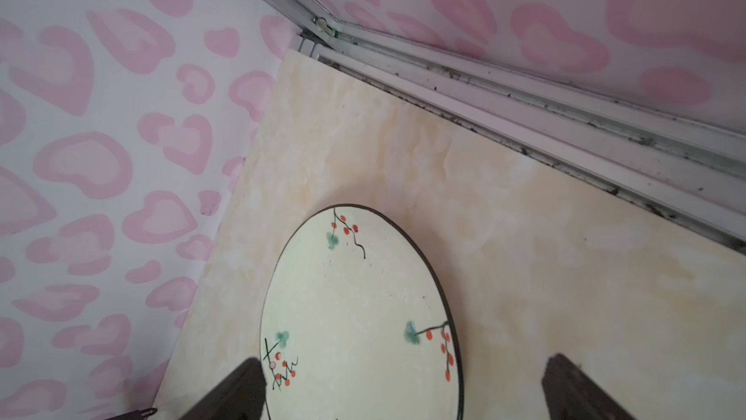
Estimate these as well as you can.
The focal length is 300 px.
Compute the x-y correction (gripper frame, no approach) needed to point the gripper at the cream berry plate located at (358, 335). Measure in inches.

left 1.2 inches and down 3.9 inches

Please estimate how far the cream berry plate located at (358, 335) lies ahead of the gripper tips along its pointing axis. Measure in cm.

approximately 10.1 centimetres

